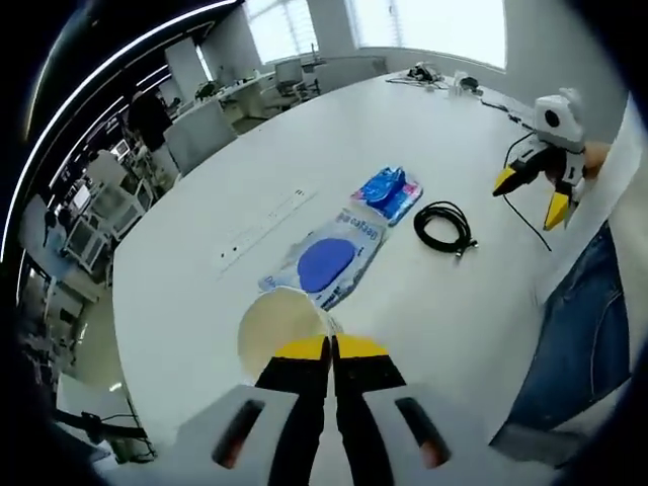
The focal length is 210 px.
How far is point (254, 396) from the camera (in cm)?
5.3
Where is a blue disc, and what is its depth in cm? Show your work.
Pixel: (326, 263)
Opposite edges: (300, 284), (345, 240)
Size in pixels = √((345 - 300)² + (284 - 240)²) = 63 px
Physical size ≈ 10.7 cm
Depth = focal length · physical size / size in pixels = 210 · 10.7 / 63 = 35.7 cm
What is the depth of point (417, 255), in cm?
34.1
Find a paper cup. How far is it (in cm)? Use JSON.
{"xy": [280, 326], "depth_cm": 14.2}
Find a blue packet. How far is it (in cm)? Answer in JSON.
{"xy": [388, 192], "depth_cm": 40.1}
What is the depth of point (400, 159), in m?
0.502
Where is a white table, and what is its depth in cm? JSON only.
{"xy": [213, 304], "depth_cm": 35.5}
